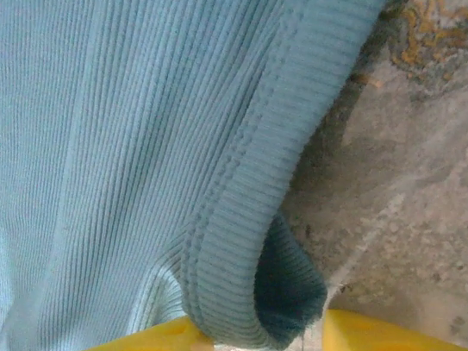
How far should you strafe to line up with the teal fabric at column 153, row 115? left 1.2 inches
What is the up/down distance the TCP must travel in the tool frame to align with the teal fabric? up 2.1 inches
